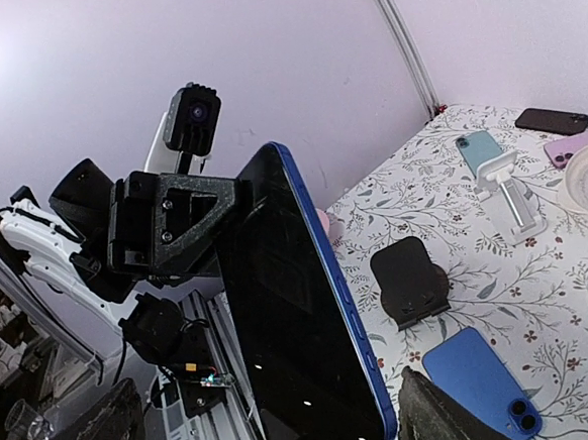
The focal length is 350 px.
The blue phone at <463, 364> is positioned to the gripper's right.
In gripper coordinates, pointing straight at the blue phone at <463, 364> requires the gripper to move down.
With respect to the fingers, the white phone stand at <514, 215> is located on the right.
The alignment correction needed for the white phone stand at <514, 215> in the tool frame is 31.3 cm right and 5.8 cm down.
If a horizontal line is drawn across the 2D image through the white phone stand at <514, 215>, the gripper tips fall below it.
